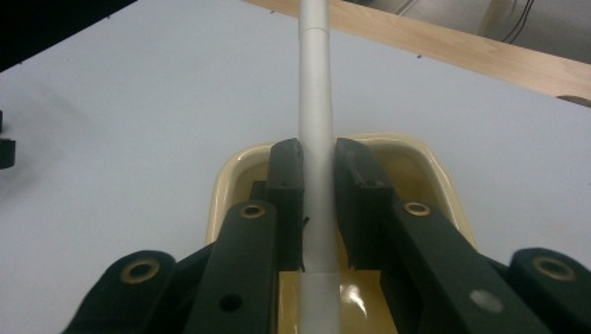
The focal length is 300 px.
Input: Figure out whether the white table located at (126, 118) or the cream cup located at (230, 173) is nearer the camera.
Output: the cream cup
